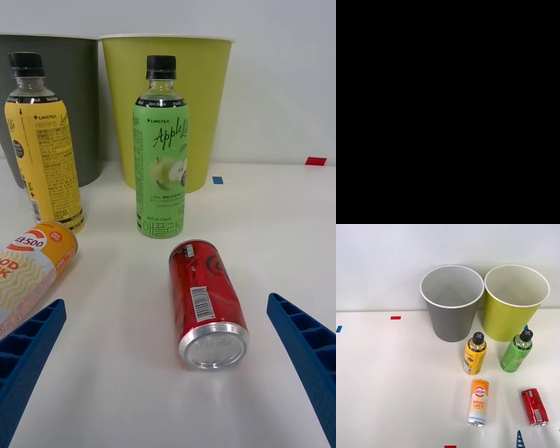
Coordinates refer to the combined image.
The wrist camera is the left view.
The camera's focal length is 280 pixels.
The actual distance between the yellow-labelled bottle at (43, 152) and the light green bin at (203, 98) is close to 24 cm.
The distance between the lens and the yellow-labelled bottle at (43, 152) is 29 cm.
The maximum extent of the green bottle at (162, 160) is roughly 20 cm.
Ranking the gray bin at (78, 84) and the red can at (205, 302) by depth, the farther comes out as the gray bin.
